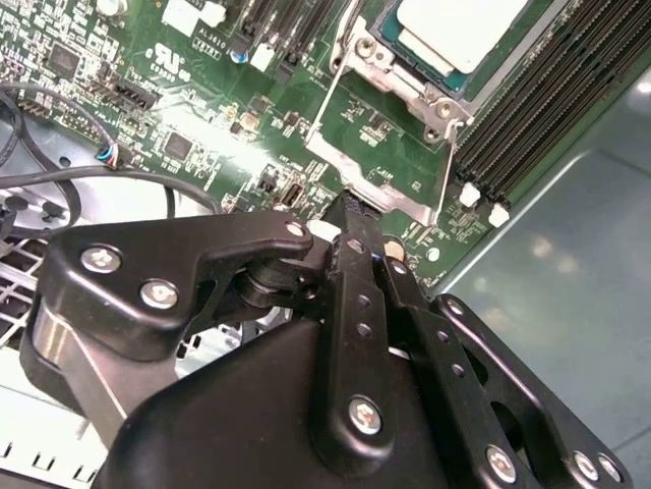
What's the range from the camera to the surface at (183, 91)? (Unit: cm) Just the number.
18.4
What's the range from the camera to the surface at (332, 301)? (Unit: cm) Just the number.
9.0
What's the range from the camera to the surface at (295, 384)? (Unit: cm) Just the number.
6.9
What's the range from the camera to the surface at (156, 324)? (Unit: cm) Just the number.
6.4
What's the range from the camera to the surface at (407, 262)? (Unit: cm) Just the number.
23.0
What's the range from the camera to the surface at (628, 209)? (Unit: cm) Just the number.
16.1
